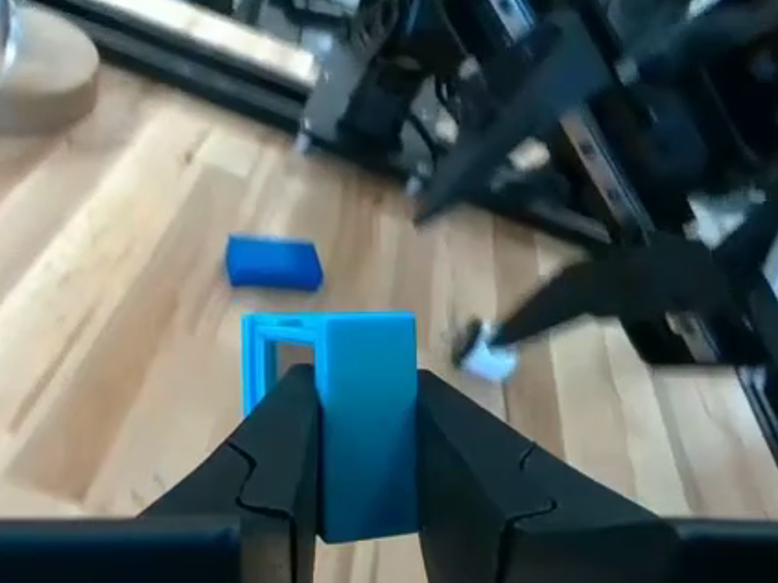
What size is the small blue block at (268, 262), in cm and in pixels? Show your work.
Actual span ≈ 6.5 cm
Edge pixels: (225, 260), (319, 266)
Span in the image = √((319 - 225)² + (266 - 260)²) = 94 px
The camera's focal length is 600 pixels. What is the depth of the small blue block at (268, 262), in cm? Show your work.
Distance = focal length · actual span / span in the image = 600 · 6.5 / 94 = 41.5 cm
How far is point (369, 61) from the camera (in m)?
0.487
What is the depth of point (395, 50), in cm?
47.0
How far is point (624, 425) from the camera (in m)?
0.424
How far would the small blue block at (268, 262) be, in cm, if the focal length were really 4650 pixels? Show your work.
Distance = focal length · actual span / span in the image = 4650 · 6.5 / 94 = 321.5 cm
